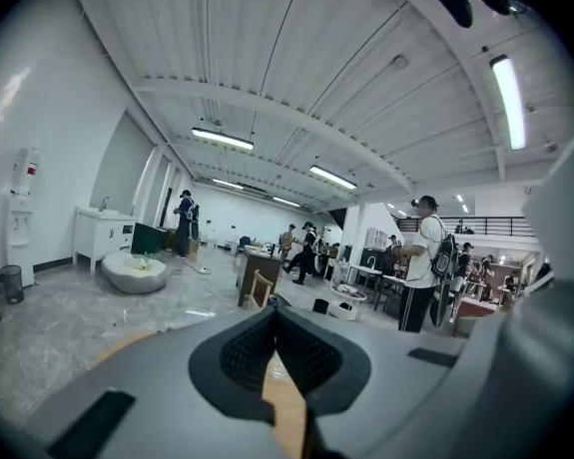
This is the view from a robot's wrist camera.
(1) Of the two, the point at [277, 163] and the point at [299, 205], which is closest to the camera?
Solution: the point at [277, 163]
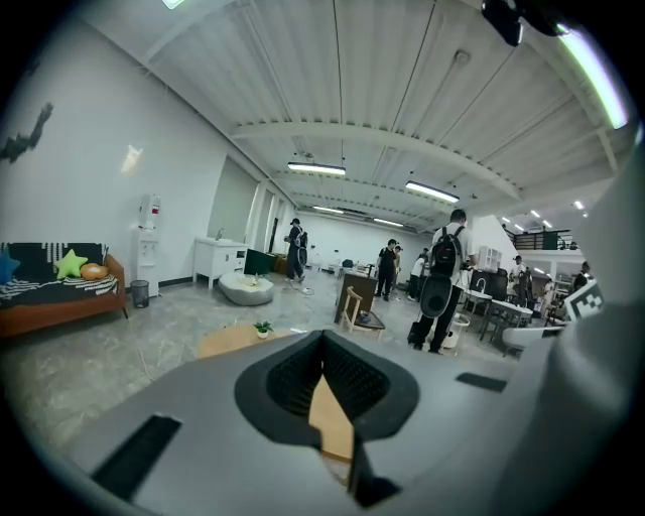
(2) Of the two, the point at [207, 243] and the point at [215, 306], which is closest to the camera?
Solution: the point at [215, 306]
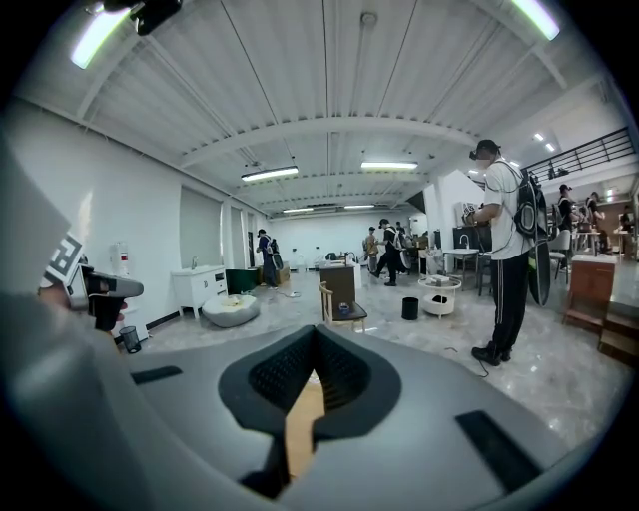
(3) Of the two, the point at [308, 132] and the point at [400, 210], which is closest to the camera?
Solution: the point at [308, 132]
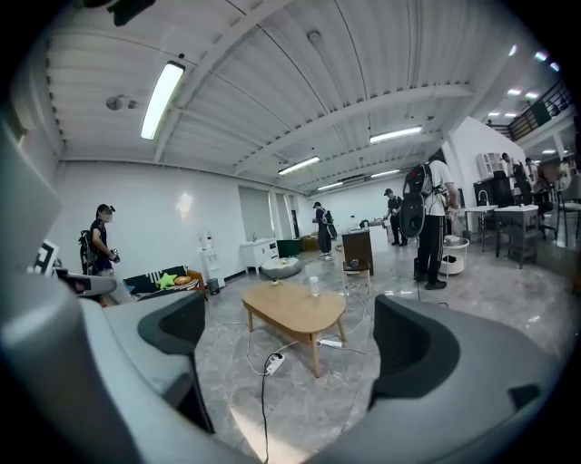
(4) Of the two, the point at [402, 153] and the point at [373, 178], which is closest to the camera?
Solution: the point at [402, 153]
